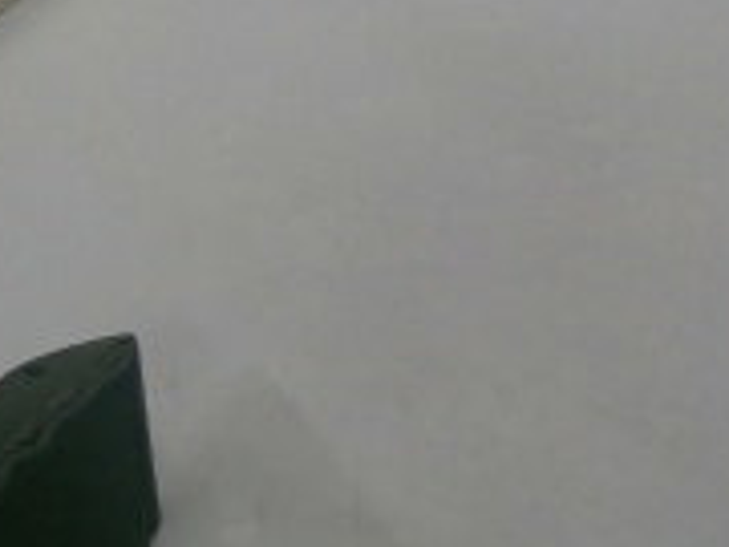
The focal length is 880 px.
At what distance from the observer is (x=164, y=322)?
11.3 centimetres

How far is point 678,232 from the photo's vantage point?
0.369ft

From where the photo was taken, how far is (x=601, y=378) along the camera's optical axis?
0.103m

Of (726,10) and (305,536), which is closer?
(305,536)

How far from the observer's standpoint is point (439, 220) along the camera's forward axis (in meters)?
0.117

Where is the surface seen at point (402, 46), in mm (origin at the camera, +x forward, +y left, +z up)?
(133, -6, 34)

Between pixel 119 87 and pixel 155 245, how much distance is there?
0.093 ft

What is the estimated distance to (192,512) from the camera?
0.100 metres

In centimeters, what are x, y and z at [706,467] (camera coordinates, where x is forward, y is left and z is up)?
(9.6, -3.9, -2.2)

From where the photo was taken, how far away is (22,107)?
0.437 feet

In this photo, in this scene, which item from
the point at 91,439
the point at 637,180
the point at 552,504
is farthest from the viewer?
the point at 637,180

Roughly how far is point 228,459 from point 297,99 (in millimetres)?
54

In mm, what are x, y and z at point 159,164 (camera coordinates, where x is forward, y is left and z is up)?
(126, 27, 15)

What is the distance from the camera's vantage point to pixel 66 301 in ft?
0.380

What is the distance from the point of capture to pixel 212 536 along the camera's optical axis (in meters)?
0.099

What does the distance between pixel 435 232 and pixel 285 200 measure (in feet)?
0.068

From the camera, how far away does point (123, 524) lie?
81 mm

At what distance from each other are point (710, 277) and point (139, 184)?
0.252 ft

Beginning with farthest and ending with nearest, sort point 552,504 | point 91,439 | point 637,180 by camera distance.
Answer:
1. point 637,180
2. point 552,504
3. point 91,439

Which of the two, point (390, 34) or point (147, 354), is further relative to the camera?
point (390, 34)

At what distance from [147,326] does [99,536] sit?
0.039m

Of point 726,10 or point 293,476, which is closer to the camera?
point 293,476
